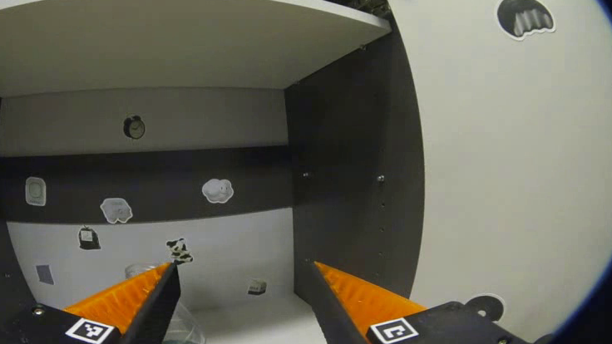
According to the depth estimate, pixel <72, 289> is 26 centimetres from the camera.
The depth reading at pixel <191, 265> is 36 centimetres.
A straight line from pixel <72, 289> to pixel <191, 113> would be 38 centimetres long.
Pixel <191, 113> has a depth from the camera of 35 centimetres.
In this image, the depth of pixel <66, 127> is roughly 25 centimetres.
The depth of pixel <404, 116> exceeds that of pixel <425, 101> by 3 centimetres.
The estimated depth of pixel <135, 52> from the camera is 20 centimetres.
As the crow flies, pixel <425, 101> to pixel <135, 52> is 27 centimetres.
